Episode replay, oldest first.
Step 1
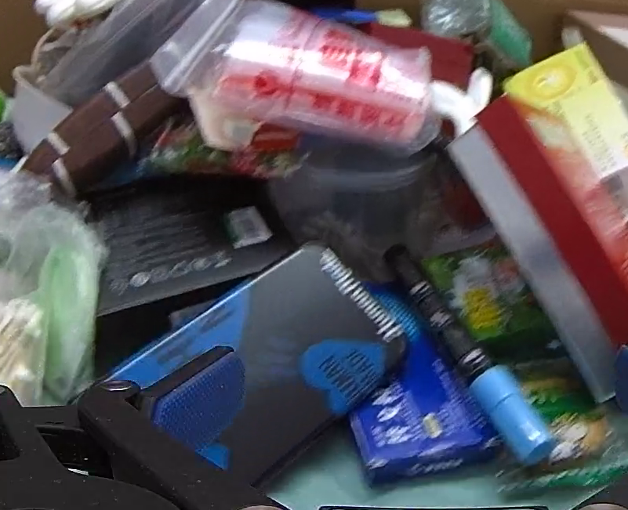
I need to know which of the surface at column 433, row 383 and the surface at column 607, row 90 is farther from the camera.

the surface at column 607, row 90

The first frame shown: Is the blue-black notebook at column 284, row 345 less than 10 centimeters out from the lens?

no

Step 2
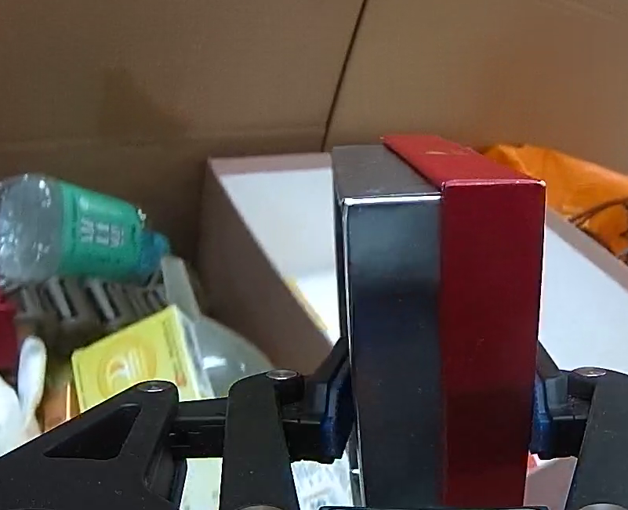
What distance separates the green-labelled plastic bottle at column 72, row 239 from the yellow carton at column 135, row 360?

8.3 centimeters

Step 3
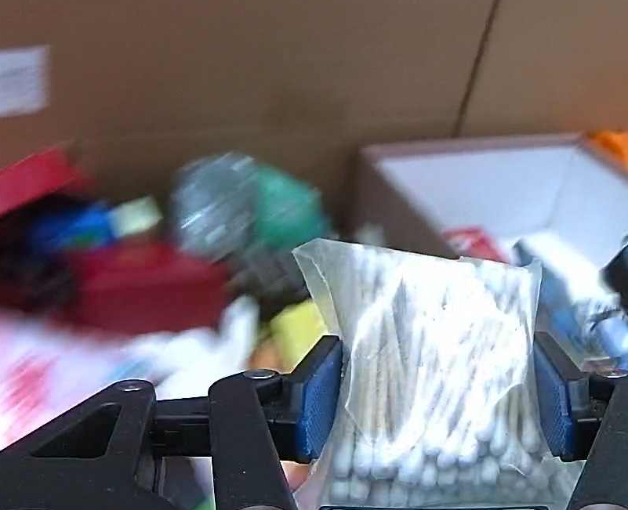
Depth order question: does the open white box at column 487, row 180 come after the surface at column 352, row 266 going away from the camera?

yes

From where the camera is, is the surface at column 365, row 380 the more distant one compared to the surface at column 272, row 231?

no

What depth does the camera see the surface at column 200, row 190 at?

34.8 centimeters

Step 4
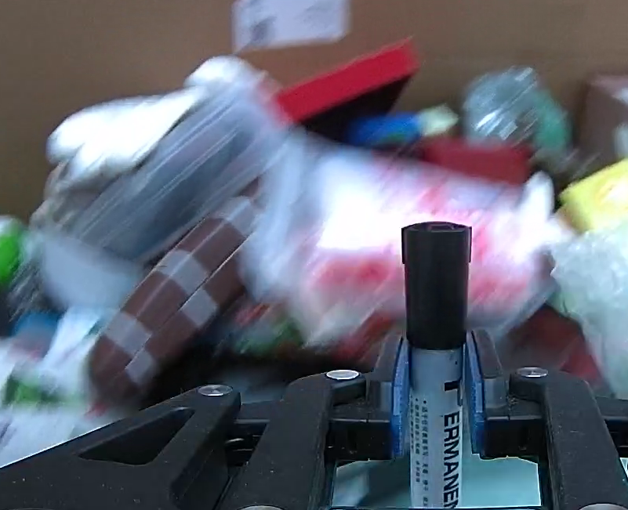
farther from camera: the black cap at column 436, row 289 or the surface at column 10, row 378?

the surface at column 10, row 378

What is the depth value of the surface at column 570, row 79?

49.9 centimeters

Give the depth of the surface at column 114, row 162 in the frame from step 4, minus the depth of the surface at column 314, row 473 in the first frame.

7.4 centimeters

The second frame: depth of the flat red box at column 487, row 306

9.7 centimeters

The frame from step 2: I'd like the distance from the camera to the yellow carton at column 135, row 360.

27.3 centimeters

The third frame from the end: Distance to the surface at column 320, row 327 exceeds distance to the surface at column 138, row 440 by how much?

20.6 centimeters

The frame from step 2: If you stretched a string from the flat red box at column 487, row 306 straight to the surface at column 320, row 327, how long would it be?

19.6 centimeters

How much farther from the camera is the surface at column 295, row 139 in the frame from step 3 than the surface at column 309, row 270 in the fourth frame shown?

20.5 centimeters

